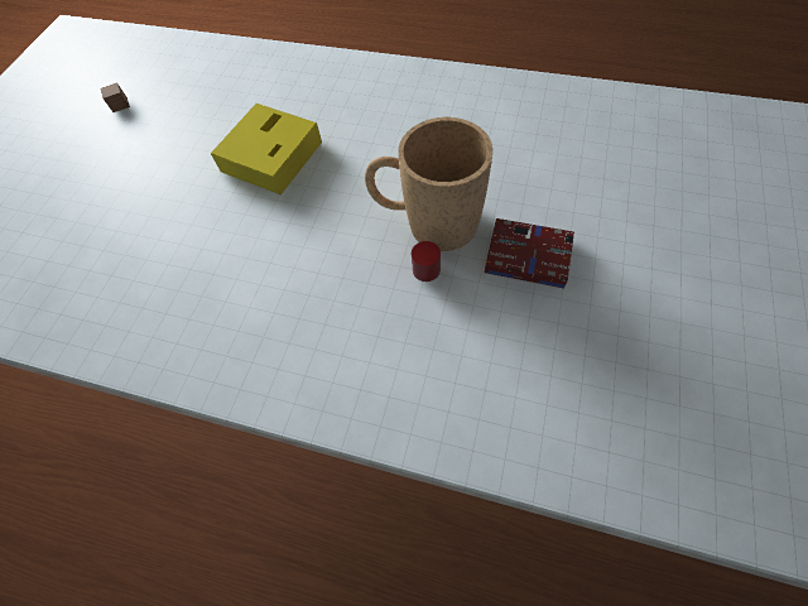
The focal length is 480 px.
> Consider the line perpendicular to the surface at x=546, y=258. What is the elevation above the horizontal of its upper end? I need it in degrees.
90 degrees
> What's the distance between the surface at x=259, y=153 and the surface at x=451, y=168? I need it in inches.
9 inches
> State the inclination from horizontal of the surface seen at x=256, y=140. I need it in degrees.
0 degrees
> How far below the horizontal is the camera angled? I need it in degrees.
62 degrees
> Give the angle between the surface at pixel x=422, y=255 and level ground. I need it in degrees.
1 degree
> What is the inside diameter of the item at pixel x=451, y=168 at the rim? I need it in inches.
3 inches
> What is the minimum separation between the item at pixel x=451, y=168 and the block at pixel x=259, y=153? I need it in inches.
5 inches
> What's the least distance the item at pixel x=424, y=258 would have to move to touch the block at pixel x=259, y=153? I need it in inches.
8 inches
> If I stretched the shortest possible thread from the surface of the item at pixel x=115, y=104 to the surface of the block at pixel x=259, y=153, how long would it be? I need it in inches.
8 inches
